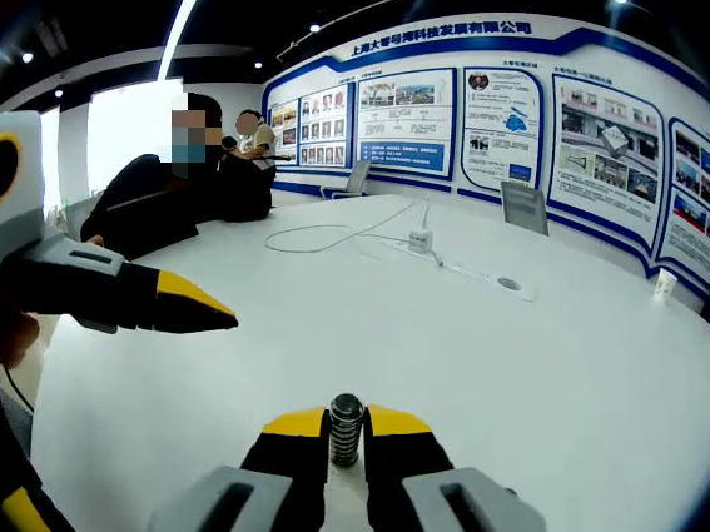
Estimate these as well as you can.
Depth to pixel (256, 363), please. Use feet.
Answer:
Close to 0.6 feet.
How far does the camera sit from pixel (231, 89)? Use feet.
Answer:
Pixel (231, 89) sits about 11.3 feet away.
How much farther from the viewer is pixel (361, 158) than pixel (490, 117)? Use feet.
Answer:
That's about 3.6 feet.
